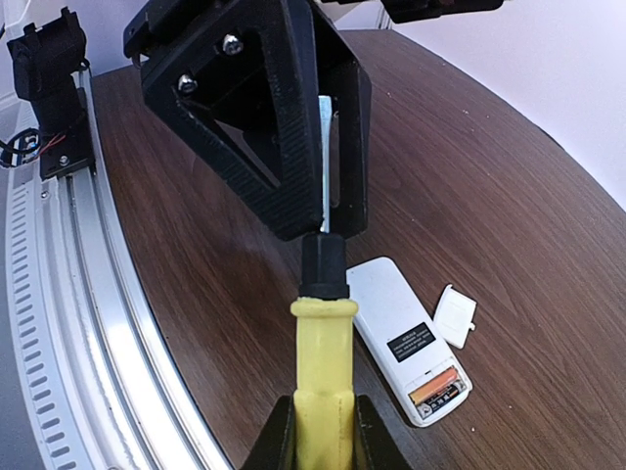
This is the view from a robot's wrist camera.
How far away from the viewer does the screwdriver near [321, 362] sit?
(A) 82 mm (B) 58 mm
(A)
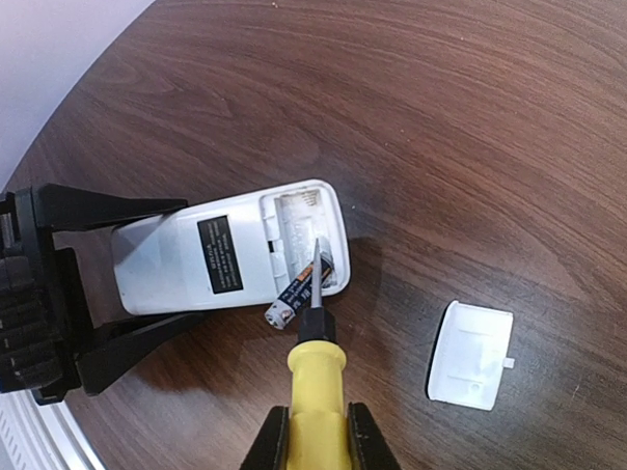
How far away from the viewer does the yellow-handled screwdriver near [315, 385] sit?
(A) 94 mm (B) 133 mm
(A)
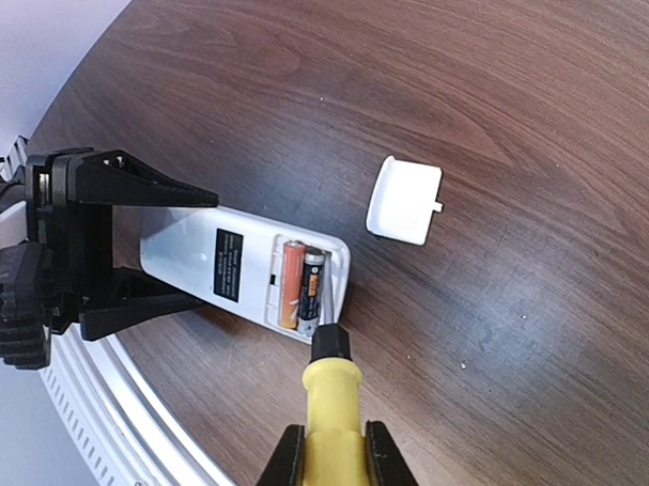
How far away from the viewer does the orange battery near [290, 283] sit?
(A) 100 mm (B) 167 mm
(B)
